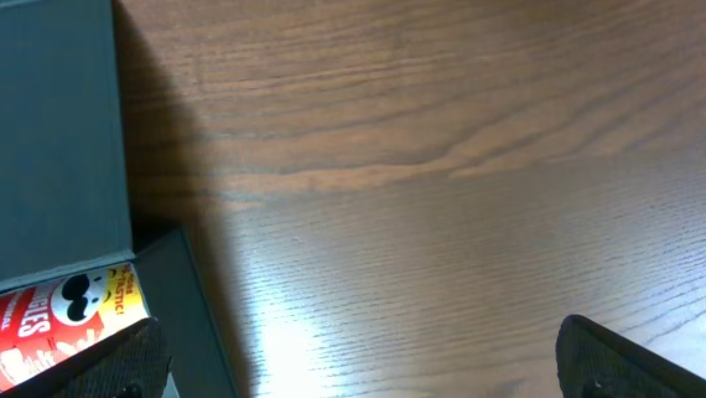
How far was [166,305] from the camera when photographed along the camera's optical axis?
241 mm

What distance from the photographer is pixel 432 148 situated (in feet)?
0.991

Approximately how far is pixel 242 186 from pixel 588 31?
0.930 feet

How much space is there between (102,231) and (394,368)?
0.776 ft

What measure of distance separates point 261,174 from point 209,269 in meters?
0.082

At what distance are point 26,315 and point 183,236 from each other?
98 mm

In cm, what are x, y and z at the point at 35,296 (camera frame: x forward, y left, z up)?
(23.7, 18.8, -5.8)

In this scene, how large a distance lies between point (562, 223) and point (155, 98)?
0.322 meters

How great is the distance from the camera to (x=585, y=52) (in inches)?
11.85

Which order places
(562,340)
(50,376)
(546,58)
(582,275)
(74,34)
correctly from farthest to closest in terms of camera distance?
1. (582,275)
2. (546,58)
3. (74,34)
4. (562,340)
5. (50,376)

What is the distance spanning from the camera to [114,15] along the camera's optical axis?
0.268m

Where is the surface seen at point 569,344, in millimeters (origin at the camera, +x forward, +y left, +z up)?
(87, -47, -32)

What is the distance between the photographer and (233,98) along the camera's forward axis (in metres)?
0.284

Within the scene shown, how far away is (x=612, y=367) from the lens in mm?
73

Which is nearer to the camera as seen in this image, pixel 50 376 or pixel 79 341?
pixel 50 376

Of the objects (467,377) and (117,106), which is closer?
(117,106)

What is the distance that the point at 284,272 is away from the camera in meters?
0.306

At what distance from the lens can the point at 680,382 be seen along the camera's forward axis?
0.208ft

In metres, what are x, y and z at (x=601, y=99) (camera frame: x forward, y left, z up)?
(0.308, -0.193, 0.077)

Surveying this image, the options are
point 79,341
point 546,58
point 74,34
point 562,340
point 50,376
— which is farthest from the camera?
point 546,58

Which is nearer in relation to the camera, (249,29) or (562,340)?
(562,340)

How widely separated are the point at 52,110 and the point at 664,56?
43.2cm

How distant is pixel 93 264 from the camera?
0.212 m
